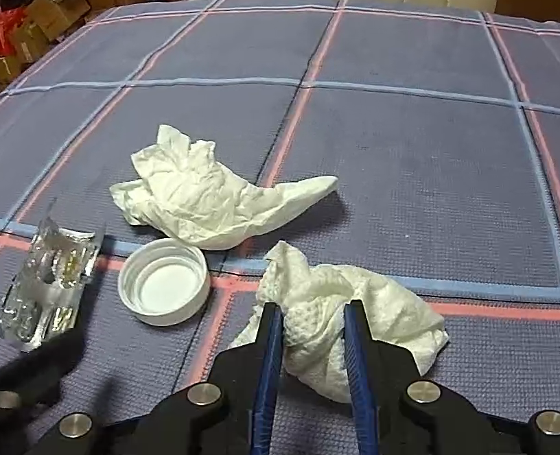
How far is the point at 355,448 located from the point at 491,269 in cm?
9.9

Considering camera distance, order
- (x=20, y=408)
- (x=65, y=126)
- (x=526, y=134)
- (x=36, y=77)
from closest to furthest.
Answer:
(x=20, y=408) < (x=526, y=134) < (x=65, y=126) < (x=36, y=77)

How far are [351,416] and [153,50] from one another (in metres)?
0.35

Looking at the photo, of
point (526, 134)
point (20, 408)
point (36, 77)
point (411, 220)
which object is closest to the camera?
point (20, 408)

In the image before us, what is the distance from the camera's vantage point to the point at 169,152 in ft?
0.68

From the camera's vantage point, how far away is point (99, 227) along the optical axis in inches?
8.31

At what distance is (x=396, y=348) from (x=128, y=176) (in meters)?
0.19

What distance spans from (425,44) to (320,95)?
12.9 centimetres

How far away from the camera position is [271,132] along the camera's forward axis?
0.825ft

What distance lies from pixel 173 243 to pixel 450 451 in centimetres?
14.9

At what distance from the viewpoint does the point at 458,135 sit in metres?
0.24

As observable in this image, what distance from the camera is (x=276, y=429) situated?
137mm

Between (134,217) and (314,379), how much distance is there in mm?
124

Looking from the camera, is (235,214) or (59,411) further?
(235,214)

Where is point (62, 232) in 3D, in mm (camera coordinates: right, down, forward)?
(-116, 4, 203)

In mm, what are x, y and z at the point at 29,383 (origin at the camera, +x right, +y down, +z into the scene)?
(-78, 49, 108)

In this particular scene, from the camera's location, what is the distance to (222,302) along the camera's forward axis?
6.89 inches

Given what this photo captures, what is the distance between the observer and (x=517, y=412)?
5.00 inches

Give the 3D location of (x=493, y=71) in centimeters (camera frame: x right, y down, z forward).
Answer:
(16.9, -12.5, 29.0)

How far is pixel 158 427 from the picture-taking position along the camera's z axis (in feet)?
0.23

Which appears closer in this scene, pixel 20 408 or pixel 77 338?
pixel 20 408

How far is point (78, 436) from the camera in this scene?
6.5cm
